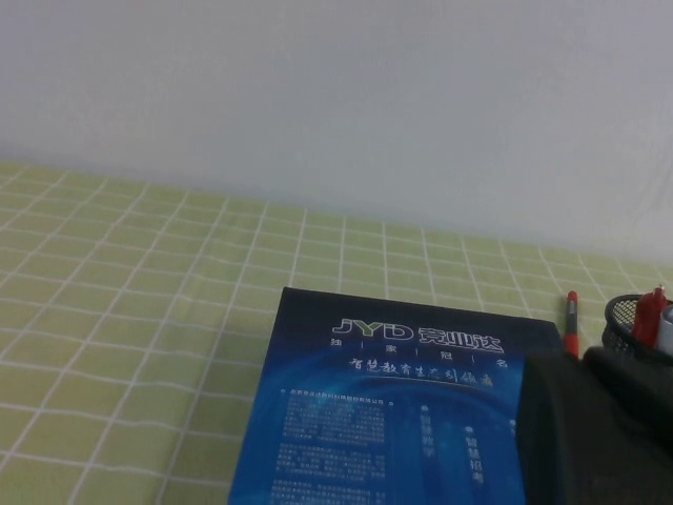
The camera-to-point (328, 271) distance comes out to 64.8 centimetres.
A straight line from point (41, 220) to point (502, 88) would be 50.8 centimetres long.
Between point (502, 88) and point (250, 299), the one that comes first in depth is point (250, 299).
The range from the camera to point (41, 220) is 66.0 centimetres.
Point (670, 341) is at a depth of 39.4 centimetres.
